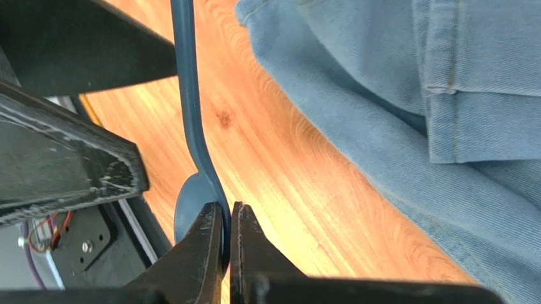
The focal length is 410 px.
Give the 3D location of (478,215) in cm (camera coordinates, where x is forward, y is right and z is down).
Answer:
(21.9, 10.4, 3.2)

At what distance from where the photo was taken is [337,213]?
295 mm

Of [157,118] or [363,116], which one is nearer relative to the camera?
[363,116]

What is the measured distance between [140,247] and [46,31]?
0.925 feet

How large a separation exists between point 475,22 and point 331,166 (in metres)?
0.122

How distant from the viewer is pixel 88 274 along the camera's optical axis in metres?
0.414

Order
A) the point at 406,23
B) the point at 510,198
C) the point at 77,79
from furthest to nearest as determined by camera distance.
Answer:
the point at 406,23 > the point at 510,198 > the point at 77,79

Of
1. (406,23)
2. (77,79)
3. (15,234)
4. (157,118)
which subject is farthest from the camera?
(15,234)

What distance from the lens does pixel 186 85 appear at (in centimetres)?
12.7

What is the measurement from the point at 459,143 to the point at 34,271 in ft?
1.495

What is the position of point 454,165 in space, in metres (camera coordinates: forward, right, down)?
(0.231, 0.097, 0.007)

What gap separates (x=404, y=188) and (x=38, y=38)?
0.199m

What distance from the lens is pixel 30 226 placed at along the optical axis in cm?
46.5

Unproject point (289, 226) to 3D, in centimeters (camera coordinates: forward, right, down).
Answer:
(31.2, 1.3, 5.6)

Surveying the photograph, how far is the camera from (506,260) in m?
0.231

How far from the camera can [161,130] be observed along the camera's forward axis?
0.381 meters

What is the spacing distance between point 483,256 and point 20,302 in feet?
0.823

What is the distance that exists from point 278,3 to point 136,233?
25.3 cm

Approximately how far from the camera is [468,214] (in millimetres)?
222

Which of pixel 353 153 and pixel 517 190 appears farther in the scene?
pixel 353 153

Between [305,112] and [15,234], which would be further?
[15,234]

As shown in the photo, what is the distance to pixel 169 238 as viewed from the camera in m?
0.367

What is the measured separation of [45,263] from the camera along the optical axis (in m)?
0.453
